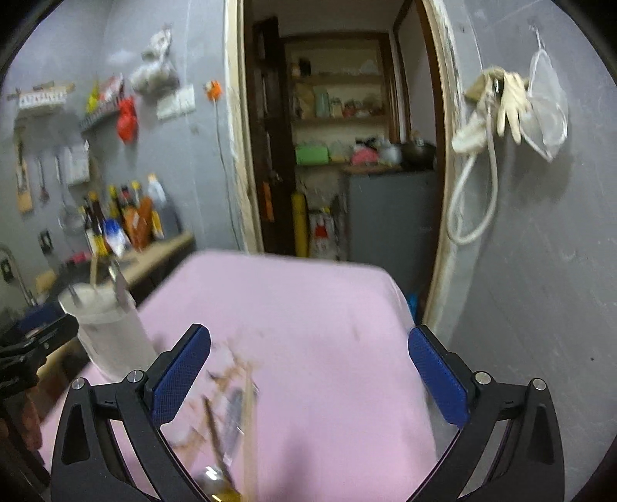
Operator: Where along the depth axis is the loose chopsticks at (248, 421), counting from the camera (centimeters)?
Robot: Close to 20.7 centimetres.
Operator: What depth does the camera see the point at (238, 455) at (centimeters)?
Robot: The camera is 16.7 centimetres from the point at (238, 455).
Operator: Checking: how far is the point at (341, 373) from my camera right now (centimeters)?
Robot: Close to 25.8 centimetres.
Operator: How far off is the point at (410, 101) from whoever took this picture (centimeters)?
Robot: Depth: 130.4 centimetres.
